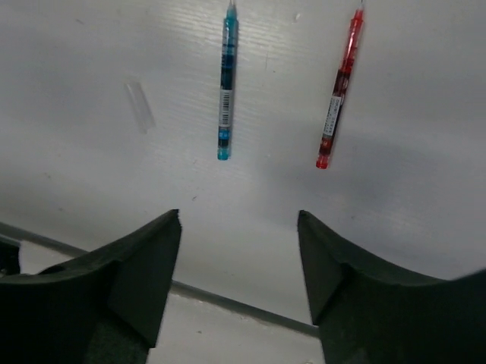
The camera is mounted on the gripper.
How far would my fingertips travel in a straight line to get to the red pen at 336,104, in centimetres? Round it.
13 centimeters

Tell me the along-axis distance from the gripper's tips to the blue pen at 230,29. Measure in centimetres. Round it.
15 centimeters

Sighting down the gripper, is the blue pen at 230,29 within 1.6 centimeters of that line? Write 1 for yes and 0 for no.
0

